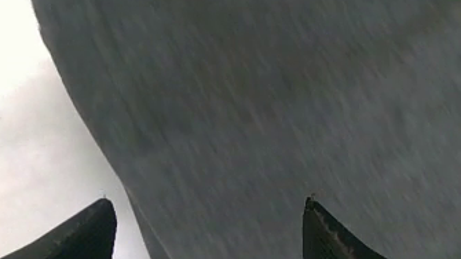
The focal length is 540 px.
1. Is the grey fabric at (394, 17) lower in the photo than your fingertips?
No.
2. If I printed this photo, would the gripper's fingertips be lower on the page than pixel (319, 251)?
No.
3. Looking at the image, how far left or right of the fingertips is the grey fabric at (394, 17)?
Right 67 mm.
